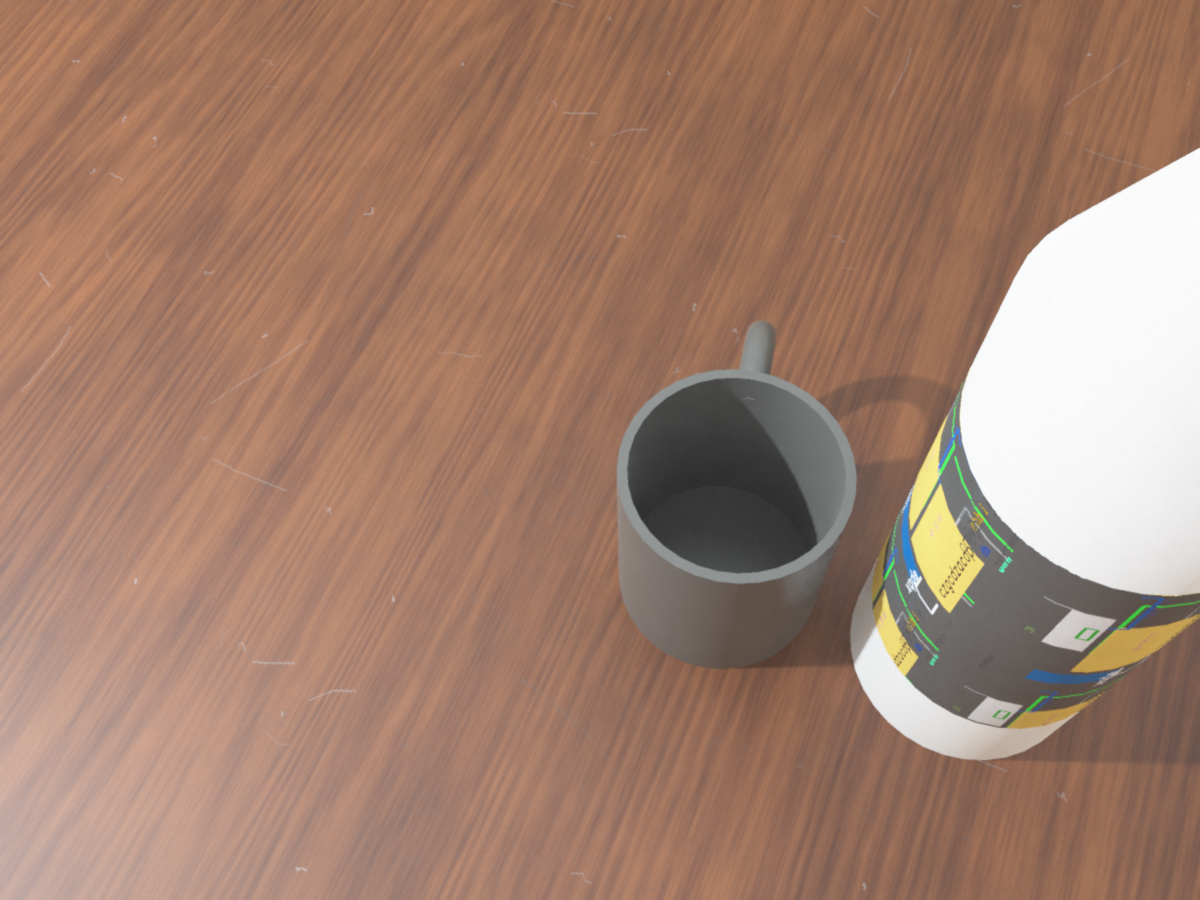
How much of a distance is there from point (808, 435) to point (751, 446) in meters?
0.032

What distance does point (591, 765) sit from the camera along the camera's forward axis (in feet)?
1.256

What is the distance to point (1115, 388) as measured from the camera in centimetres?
21.2

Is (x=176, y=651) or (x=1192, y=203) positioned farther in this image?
(x=176, y=651)

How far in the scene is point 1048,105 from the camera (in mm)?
508

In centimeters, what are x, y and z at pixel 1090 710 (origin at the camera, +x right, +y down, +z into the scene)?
(16.1, 8.5, 38.8)

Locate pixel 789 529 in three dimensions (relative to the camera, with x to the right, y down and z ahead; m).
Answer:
(0.066, 0.028, 0.415)

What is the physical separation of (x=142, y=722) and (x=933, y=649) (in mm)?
255

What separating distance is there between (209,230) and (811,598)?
0.949ft

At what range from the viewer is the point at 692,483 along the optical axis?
1.375 ft

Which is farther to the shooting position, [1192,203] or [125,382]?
[125,382]

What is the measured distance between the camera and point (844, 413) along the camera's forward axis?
0.441 meters

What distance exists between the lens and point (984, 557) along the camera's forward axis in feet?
0.894

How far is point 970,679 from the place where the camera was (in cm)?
32.2

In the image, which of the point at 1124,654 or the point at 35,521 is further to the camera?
the point at 35,521

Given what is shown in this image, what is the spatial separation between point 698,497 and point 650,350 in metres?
0.067

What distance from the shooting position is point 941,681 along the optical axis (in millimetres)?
335
